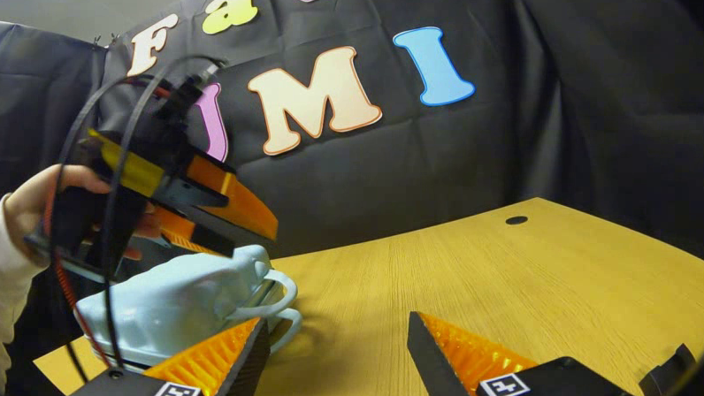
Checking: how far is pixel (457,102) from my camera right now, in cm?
81.1 centimeters.
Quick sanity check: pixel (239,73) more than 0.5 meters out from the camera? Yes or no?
Yes.
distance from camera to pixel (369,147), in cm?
84.7 centimeters.
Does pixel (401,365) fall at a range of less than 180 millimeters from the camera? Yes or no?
No.
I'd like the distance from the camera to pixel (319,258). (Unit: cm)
79.0 centimeters.
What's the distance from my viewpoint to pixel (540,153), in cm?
80.4 centimeters.
